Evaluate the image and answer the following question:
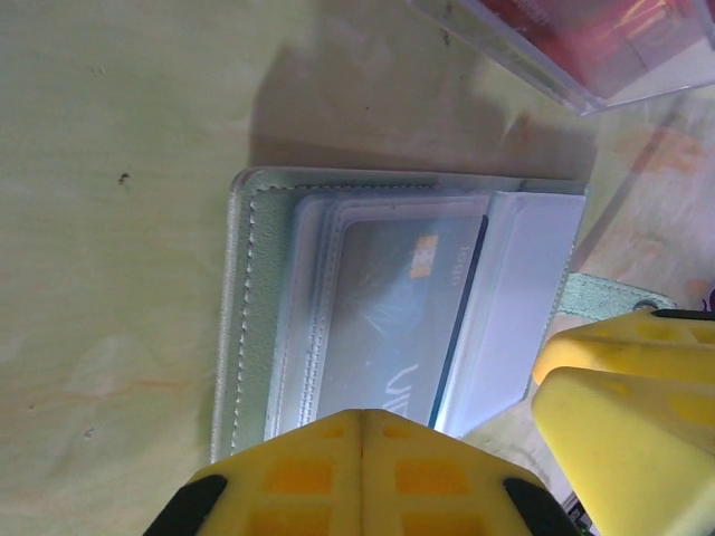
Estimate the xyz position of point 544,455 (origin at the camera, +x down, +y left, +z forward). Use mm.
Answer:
(129, -129, 301)

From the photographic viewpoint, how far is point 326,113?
0.089m

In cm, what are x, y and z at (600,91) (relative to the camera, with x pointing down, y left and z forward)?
(-5.8, -8.0, 14.3)

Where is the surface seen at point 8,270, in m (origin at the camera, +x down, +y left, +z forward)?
(0.000, 0.050, 0.063)

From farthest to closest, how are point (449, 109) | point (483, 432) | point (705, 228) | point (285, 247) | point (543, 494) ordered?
point (705, 228)
point (483, 432)
point (449, 109)
point (285, 247)
point (543, 494)

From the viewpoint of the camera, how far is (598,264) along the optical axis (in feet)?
0.770

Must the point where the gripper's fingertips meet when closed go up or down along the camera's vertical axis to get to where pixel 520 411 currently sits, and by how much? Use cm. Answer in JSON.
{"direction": "down", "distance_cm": 4.7}

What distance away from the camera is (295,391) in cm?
9.8

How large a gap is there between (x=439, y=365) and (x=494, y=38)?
3.64 inches

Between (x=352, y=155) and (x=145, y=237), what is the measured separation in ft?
0.151

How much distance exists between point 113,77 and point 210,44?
16mm

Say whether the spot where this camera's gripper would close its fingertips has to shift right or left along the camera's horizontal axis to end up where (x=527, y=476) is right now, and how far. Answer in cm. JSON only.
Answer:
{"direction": "right", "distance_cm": 2.4}

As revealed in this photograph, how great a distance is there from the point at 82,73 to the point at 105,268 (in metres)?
0.029

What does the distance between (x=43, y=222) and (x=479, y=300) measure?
0.115m

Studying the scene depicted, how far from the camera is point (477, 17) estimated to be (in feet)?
0.326

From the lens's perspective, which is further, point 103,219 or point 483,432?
point 483,432

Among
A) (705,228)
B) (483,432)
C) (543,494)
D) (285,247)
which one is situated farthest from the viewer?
(705,228)

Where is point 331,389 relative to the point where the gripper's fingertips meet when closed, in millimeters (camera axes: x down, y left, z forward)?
(-1, 7, 9)

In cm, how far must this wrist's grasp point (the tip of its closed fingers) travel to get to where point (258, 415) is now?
2.5

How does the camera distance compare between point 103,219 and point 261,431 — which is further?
point 261,431

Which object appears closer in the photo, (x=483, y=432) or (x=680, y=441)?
(x=680, y=441)

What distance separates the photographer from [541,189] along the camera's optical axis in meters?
0.157

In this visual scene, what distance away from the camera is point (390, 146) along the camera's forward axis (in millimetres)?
104

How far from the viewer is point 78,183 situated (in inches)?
2.54

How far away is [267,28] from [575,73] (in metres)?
0.099

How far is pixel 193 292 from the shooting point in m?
0.083

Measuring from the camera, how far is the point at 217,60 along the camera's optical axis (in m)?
0.071
